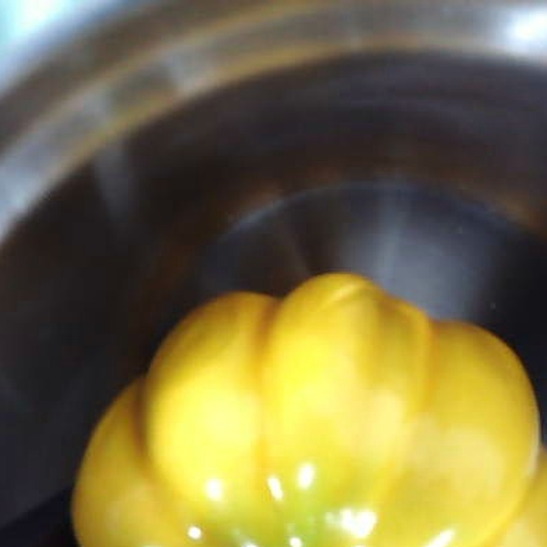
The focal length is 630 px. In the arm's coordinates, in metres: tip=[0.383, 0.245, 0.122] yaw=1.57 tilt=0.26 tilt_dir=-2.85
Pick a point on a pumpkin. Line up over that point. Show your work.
Pumpkin: pixel (322, 472)
Spot straight below the gripper: (322, 482)
Gap right in the image ≈ 0.002 m
Gap up in the image ≈ 0.019 m
Image right, in the arm's axes = (cos(yaw), sin(yaw)) = (cos(1.57), sin(1.57)) = (0.001, 1.000)
Image up, in the arm's axes = (-sin(yaw), cos(yaw)) = (-1.000, 0.001)
Move = gap right × image right + gap up × image up = 0.002 × (0.001, 1.000) + 0.019 × (-1.000, 0.001) = (-0.019, 0.002) m
New position = tip + move = (0.383, 0.245) + (-0.019, 0.002) = (0.364, 0.247) m
Distance to move = √((-0.019)² + 0.002²) = 0.019 m
Lined up before moving (within 0.02 m)? 0.019 < 0.02, so yes
